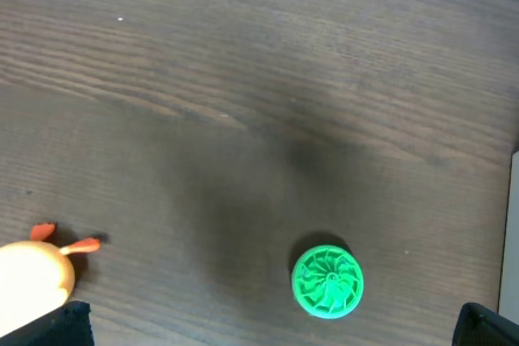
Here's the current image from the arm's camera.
Which sits closer to the frame's left border: the yellow duck toy or the green ball?
Answer:
the yellow duck toy
To drag a cursor across this photo from the green ball to the yellow duck toy, which way would you move the mouse, right or left?
Answer:
left
